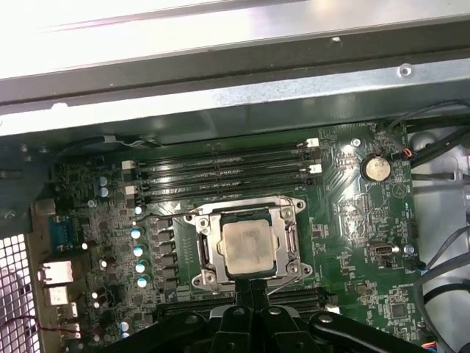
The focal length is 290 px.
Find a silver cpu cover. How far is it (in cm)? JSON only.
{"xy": [255, 248], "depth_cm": 23.9}
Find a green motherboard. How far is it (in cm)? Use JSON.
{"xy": [349, 176], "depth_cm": 24.4}
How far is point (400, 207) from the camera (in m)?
0.244
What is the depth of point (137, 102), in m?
0.097
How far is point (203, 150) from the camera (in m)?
0.245
